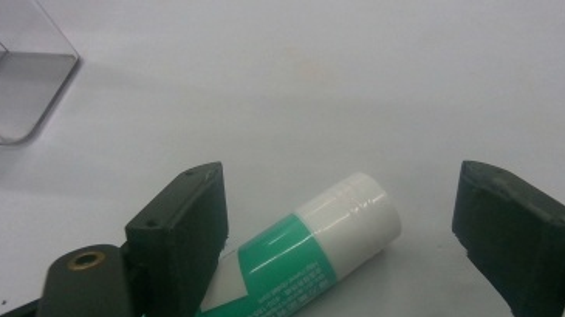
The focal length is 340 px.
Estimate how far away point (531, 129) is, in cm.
14.4
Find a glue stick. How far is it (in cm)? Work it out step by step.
Position in the image: (308, 251)
Edges: (243, 245), (291, 314)
Span in pixels = √((291 − 243)² + (314 − 245)²) = 84 px
Real span ≈ 2.4 cm
Distance from the camera = focal length × real span ÷ span in pixels = 340 × 2.4 ÷ 84 = 9.7 cm
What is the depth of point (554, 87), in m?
0.154
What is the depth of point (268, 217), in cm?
12.7
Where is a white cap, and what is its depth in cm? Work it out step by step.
Position in the image: (350, 217)
Edges: (319, 243), (388, 199)
Span in pixels = √((388 − 319)² + (243 − 199)²) = 82 px
Real span ≈ 2.5 cm
Distance from the camera = focal length × real span ÷ span in pixels = 340 × 2.5 ÷ 82 = 10.4 cm
